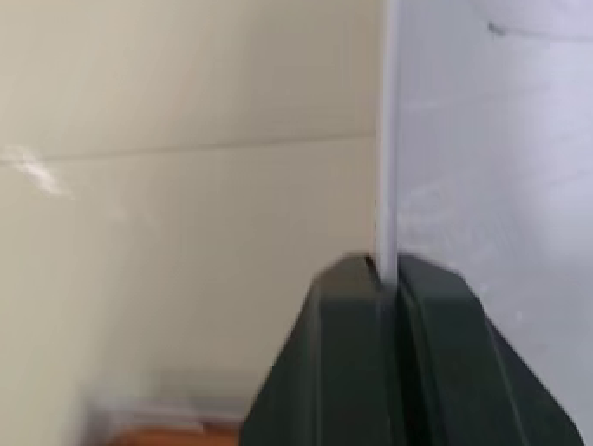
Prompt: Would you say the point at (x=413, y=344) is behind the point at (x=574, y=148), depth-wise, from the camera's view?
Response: No.

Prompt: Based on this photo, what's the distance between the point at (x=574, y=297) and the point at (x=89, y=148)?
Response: Around 240 mm.

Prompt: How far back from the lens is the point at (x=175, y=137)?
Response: Around 286 mm.

